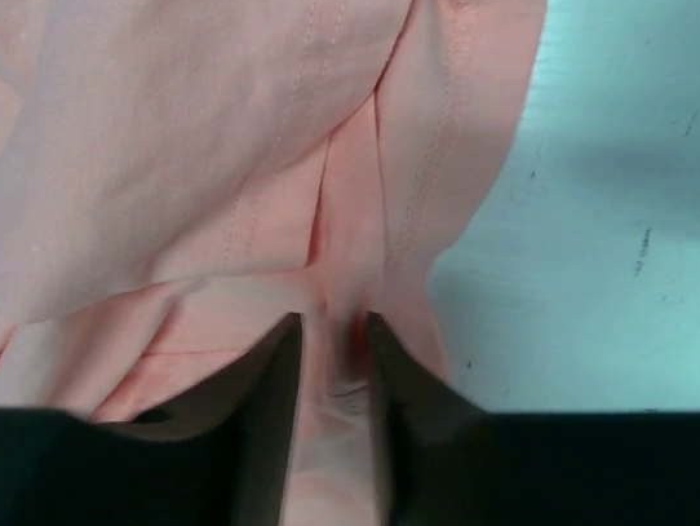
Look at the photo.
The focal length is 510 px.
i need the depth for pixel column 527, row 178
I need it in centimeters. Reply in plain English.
About 15.3 centimeters.
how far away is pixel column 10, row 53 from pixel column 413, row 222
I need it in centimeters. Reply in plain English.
Close to 14.0 centimeters.
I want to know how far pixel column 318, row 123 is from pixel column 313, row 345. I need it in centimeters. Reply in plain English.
Approximately 7.5 centimeters.
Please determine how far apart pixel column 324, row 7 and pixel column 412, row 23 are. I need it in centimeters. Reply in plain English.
They're about 2.6 centimeters apart.
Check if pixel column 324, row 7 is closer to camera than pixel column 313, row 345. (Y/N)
Y
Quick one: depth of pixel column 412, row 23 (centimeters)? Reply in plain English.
It's about 14.0 centimeters away.
